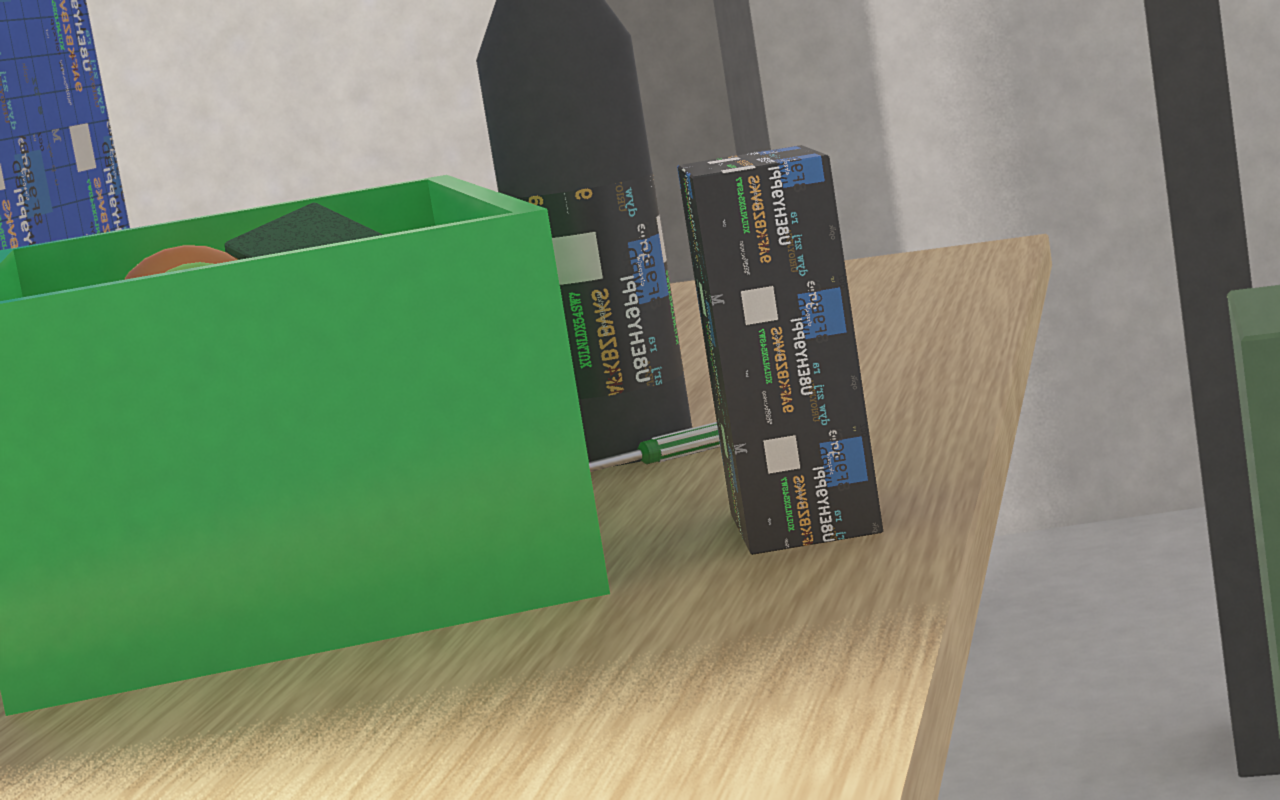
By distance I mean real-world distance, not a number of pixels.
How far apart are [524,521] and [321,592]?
0.092 meters

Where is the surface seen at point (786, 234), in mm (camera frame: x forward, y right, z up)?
(1043, 64, 73)

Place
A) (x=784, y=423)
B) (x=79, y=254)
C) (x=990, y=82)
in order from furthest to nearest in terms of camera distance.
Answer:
(x=990, y=82) > (x=79, y=254) > (x=784, y=423)

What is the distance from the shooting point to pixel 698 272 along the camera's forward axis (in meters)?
1.098

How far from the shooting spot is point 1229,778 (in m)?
3.179

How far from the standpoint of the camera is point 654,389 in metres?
1.326

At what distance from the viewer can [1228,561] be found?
3119mm

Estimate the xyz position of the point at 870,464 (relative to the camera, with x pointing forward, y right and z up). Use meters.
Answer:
(1.061, 0.103, -0.029)

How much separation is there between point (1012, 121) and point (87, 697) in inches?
147.17

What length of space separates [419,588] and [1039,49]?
368.8 cm

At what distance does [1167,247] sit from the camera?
15.019 ft

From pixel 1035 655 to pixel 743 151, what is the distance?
0.955m

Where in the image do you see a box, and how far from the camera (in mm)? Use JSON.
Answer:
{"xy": [781, 347], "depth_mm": 1051}

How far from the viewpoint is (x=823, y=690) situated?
0.846m

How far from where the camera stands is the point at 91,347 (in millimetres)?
979

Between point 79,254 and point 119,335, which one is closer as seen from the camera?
point 119,335

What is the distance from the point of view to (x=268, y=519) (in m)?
1.002

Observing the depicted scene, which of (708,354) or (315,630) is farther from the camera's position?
(708,354)
